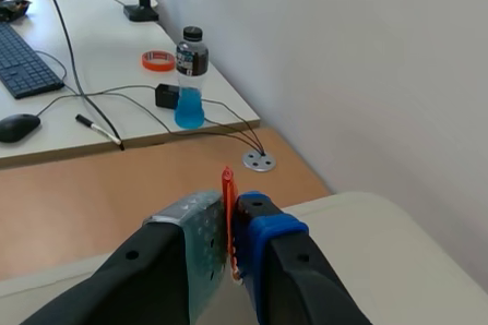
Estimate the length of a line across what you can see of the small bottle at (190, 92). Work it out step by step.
Physical size ≈ 22.6 cm
Opposite edges: (190, 128), (192, 26)
Size in the image = √((192 − 190)² + (128 − 26)²) = 102 px
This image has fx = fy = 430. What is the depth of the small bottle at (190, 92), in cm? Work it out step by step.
Depth = focal length × physical size / size in the image = 430 × 22.6 / 102 = 95.3 cm
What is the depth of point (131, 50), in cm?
124.4
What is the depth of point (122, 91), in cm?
106.6
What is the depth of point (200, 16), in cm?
129.0
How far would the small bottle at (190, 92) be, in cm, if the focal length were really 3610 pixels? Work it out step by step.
Depth = focal length × physical size / size in the image = 3610 × 22.6 / 102 = 799.9 cm
